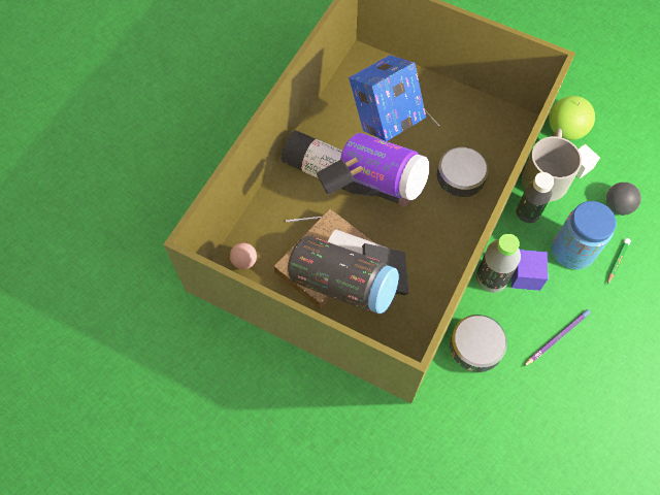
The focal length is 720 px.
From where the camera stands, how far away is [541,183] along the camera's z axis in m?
1.135

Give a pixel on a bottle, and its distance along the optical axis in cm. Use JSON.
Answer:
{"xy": [535, 198], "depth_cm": 115.5}

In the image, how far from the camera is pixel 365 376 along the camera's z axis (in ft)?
3.566

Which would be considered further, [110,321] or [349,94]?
[349,94]

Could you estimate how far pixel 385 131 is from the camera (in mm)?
1131

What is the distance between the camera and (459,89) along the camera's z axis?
4.403 feet

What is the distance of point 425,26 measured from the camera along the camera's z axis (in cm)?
127.1

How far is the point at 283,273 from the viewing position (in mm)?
1151

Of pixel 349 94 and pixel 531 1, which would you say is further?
pixel 531 1

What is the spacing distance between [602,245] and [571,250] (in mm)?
48

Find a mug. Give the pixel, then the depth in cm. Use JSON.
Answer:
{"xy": [554, 162], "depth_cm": 126.6}

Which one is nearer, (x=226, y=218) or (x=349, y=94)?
(x=226, y=218)

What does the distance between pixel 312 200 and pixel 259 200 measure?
0.091m

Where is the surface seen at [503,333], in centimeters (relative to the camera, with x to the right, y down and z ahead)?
(26.6, 13.2, 110.0)

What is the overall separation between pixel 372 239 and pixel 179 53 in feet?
1.749

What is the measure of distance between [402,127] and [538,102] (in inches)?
11.98

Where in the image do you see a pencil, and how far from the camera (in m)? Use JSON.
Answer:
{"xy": [558, 336], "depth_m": 1.126}

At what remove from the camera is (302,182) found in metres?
1.256

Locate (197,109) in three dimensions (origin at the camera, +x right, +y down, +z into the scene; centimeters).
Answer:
(-24.1, -25.0, 132.6)

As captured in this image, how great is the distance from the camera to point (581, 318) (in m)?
1.139

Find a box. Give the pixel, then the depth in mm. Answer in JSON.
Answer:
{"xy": [388, 97], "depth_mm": 1109}
